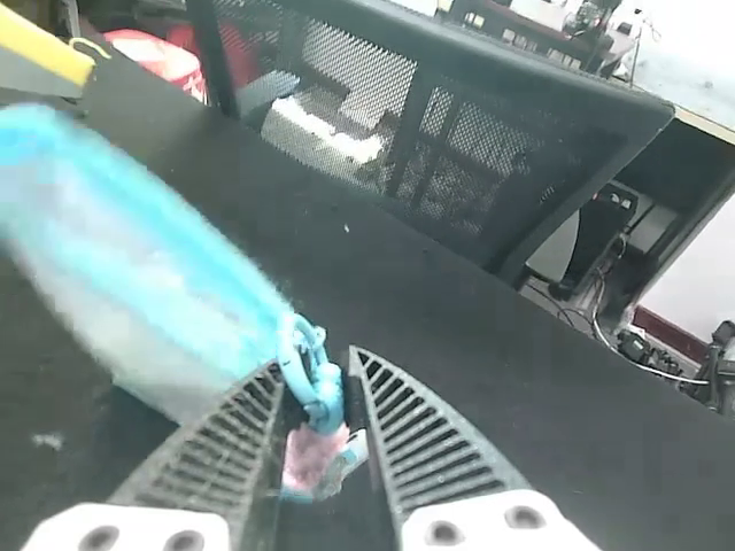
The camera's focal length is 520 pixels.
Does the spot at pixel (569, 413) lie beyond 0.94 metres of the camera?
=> no
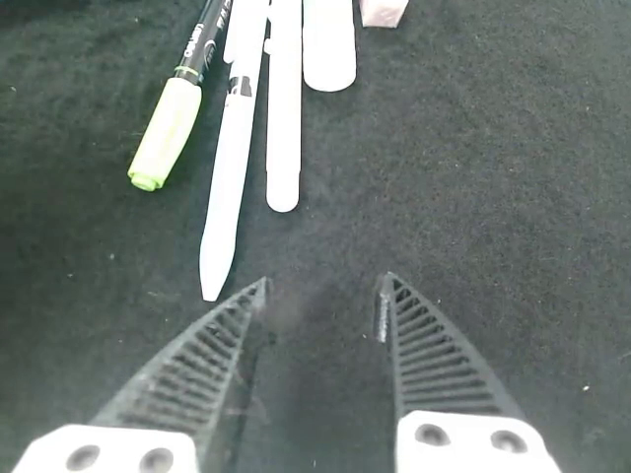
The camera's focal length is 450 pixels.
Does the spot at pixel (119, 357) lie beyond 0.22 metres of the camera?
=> no
